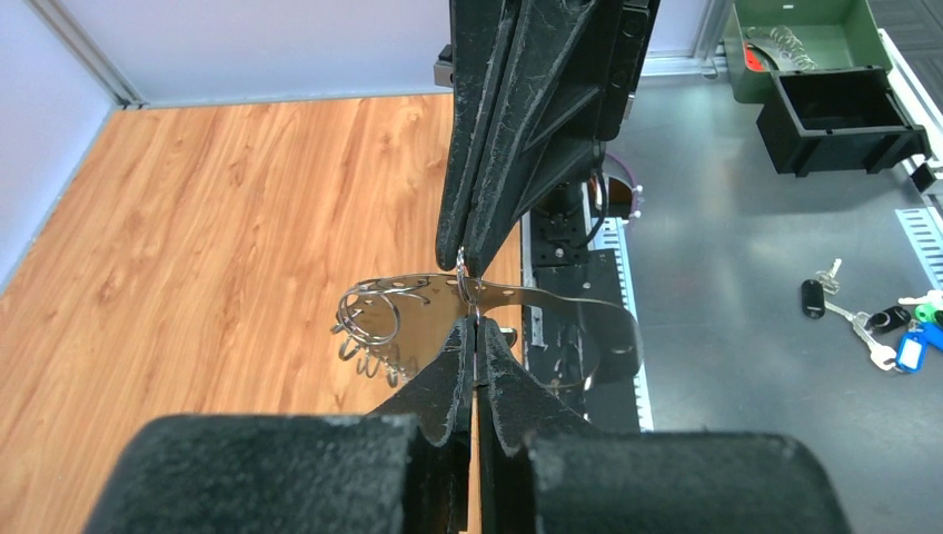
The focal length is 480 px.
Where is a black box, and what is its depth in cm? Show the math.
Pixel: (826, 114)
Edges: (839, 71), (845, 169)
Span in the image = √((845 − 839)² + (169 − 71)²) = 98 px
Physical span ≈ 13.3 cm
Distance = focal length × physical span / span in the image = 480 × 13.3 / 98 = 65.1 cm
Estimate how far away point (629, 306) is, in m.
0.560
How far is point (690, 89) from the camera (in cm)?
74.1
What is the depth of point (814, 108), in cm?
66.5
